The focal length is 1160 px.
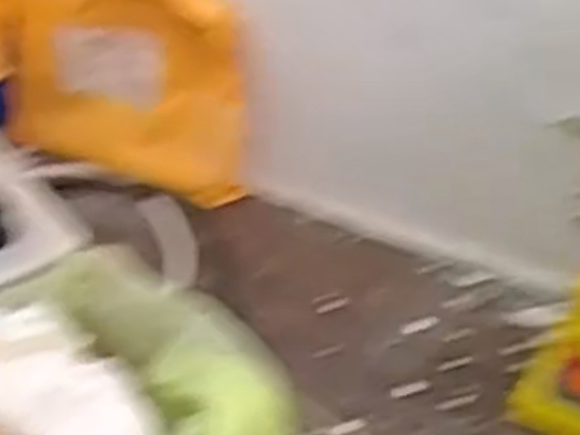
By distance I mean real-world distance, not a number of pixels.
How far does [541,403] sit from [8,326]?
26.2 centimetres

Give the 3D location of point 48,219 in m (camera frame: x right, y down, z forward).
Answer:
(-0.142, 0.001, 0.674)

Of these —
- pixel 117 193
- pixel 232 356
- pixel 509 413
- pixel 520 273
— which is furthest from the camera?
pixel 117 193

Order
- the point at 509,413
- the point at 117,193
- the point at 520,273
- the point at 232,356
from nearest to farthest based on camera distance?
the point at 232,356, the point at 509,413, the point at 520,273, the point at 117,193

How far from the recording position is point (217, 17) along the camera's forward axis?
0.655m

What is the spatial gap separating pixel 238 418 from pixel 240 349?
0.036m

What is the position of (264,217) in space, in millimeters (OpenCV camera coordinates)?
(-16, 0, 733)

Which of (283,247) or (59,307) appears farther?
(283,247)

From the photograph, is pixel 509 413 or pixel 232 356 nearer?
pixel 232 356

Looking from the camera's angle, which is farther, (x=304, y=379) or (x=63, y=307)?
(x=304, y=379)

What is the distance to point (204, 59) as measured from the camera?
67.4 cm

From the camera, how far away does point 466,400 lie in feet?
1.960

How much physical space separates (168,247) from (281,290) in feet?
0.258

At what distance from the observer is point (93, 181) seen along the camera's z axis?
2.494 feet

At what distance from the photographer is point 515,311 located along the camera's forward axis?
65.1 cm

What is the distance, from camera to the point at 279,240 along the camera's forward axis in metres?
0.713

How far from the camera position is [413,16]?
0.616 m

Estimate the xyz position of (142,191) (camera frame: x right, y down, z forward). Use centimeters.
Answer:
(-9.7, -1.7, 76.0)

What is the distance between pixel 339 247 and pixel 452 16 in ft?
0.556

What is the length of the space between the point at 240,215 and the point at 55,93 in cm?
15.2

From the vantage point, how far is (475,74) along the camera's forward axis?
2.008ft

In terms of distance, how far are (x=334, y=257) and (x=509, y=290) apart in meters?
0.103

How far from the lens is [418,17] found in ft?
2.018
